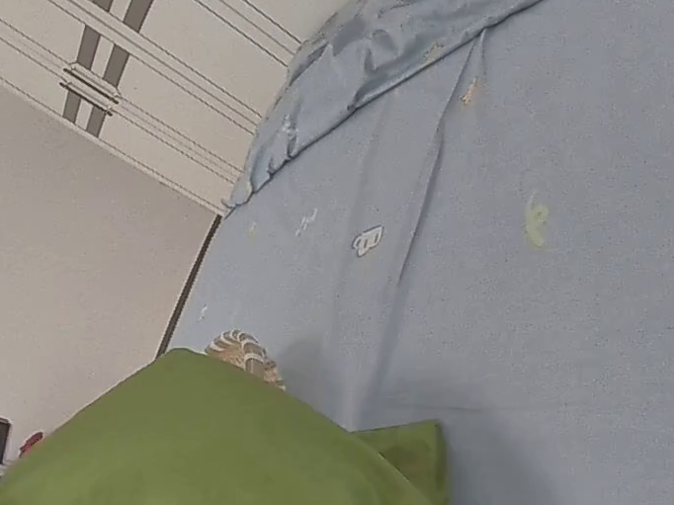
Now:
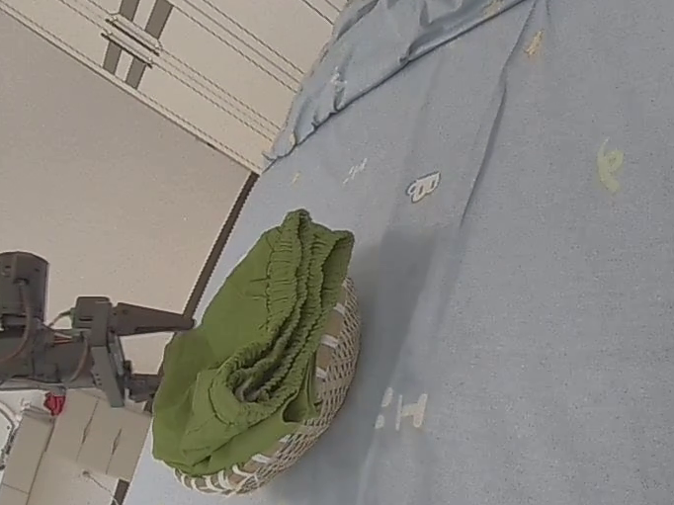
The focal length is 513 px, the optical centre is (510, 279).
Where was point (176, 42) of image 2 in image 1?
[134, 90]
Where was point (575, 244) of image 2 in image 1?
[504, 301]
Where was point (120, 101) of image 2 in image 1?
[81, 149]
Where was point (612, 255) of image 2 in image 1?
[537, 312]
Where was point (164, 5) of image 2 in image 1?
[121, 53]
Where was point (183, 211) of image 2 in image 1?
[149, 258]
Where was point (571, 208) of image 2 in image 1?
[500, 263]
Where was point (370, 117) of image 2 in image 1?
[320, 165]
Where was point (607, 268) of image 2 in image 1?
[532, 325]
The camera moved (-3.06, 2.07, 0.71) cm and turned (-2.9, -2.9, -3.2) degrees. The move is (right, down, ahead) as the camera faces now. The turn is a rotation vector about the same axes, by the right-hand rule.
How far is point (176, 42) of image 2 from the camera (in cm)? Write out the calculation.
Same point in image 1: (134, 90)
Lens distortion: too large to triangulate
Depth by eye: about 155.2 cm
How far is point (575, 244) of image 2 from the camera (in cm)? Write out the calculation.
Same point in image 1: (504, 301)
Lens distortion: small
With the camera's turn undone = (504, 301) rotated by (2.9, 2.9, 3.2) degrees = (529, 275)
Parallax in x = 529 - 575 = -46 px
Pixels from centre = 529 - 510 = 19 px
Depth = (focal length * move right - pixels from centre * move ahead) / parallax = (513 * (-3.06) - 19 * 0.71) / (-46) = (-1569.78 - 13.49) / (-46) = -1583.27 / (-46) = 34.4 cm
